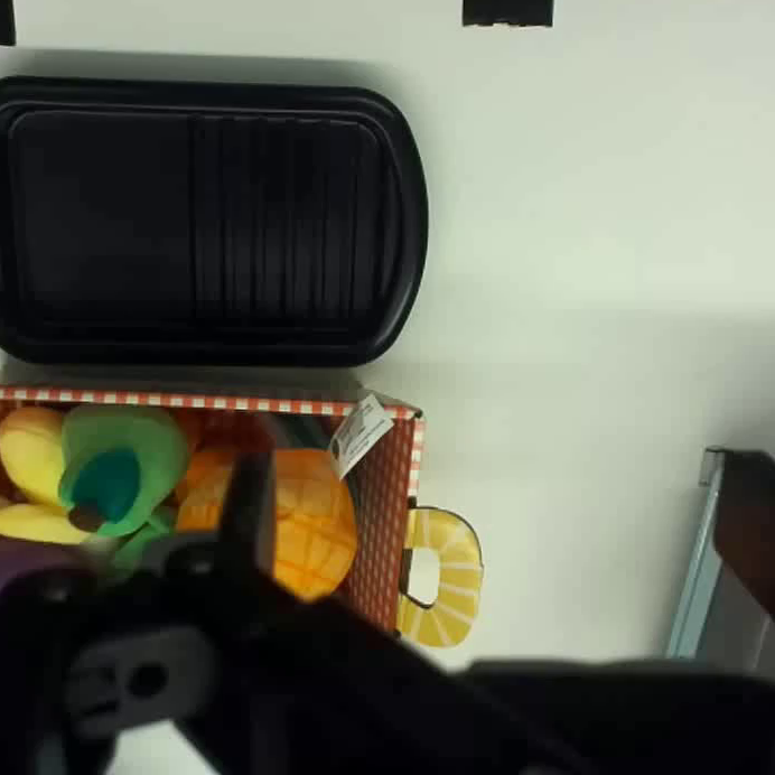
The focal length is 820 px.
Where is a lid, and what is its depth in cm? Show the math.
Location: (188, 216)
Edges: (183, 362), (191, 83)
Span in the image = √((191 - 183)² + (362 - 83)²) = 279 px
Actual span ≈ 15.4 cm
Distance = focal length × actual span / span in the image = 820 × 15.4 / 279 = 45.3 cm
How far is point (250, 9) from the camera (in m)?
0.439
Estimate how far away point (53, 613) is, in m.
0.103
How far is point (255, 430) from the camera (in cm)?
49.4
